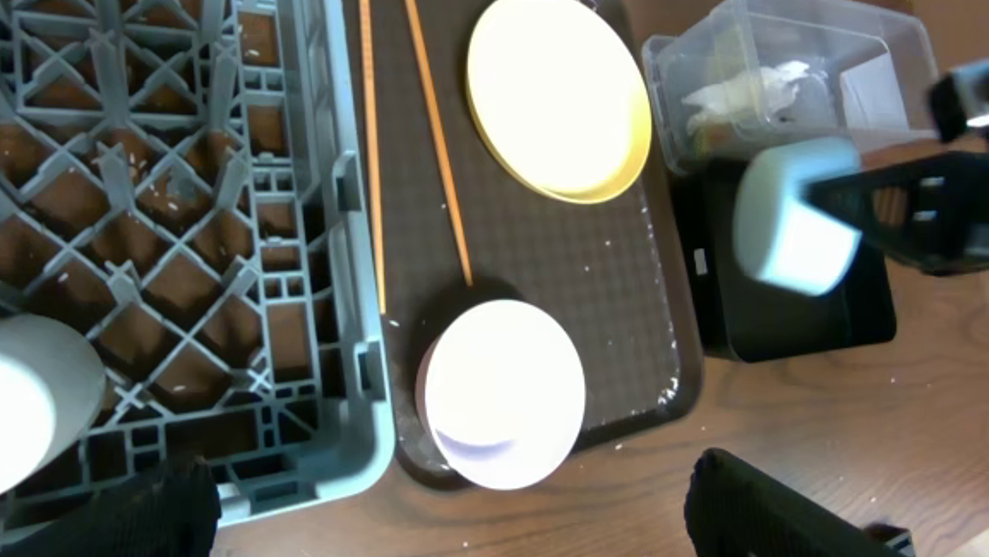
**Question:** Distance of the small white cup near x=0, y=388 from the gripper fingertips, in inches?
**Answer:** About 7.6 inches.

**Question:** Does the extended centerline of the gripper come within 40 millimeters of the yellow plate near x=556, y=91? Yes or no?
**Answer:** no

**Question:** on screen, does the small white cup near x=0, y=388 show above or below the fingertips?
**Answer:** The small white cup near x=0, y=388 appears above the fingertips in the picture.

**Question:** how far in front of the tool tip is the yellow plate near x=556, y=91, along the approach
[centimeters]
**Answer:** That'd be 42.6 centimeters.

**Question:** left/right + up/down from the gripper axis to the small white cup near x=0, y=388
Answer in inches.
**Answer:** Go 6.3 inches to the left and 2.0 inches down.

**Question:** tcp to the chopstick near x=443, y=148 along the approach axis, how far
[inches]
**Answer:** 13.7 inches ahead.

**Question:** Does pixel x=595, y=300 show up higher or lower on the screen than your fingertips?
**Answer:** In the image, pixel x=595, y=300 appears higher than the fingertips.

